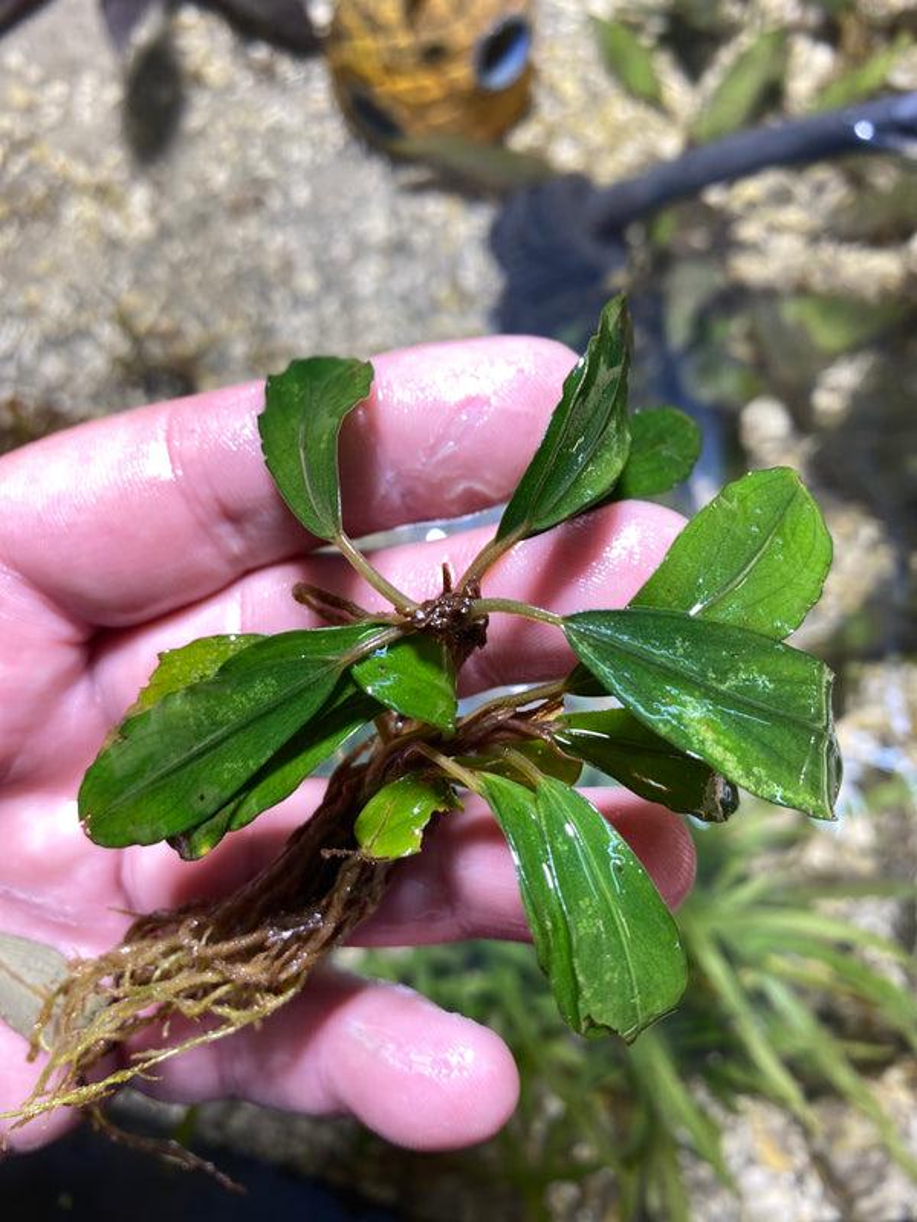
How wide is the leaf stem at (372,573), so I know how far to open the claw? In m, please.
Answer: 0.002 m
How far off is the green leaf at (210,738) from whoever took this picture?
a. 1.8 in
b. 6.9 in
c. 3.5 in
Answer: b
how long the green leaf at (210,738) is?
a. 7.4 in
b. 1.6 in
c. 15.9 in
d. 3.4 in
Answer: b
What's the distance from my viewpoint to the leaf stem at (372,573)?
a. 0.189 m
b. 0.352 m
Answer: a
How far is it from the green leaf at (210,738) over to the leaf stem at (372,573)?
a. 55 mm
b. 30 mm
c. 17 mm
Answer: b
